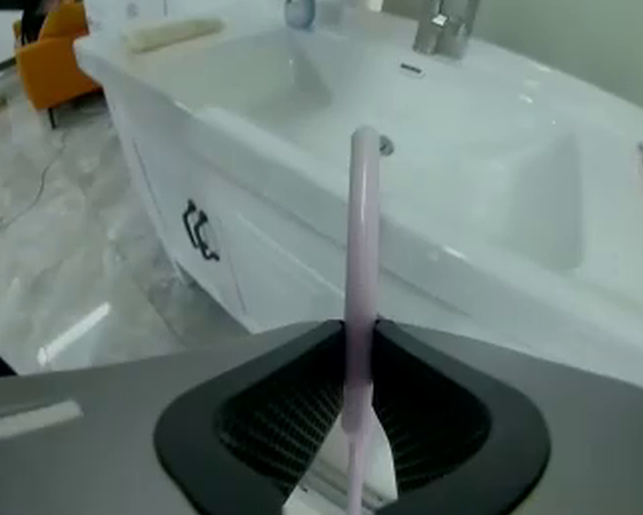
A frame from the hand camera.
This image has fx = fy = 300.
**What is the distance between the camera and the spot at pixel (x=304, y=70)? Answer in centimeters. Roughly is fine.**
53 centimeters

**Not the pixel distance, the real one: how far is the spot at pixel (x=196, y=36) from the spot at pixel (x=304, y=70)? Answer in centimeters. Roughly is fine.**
23 centimeters

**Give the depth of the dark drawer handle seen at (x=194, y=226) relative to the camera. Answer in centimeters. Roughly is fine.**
53 centimeters

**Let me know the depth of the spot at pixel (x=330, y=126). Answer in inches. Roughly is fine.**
20 inches

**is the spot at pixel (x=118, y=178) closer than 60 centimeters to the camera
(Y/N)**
N

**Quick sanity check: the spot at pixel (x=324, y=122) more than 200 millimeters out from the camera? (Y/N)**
Y

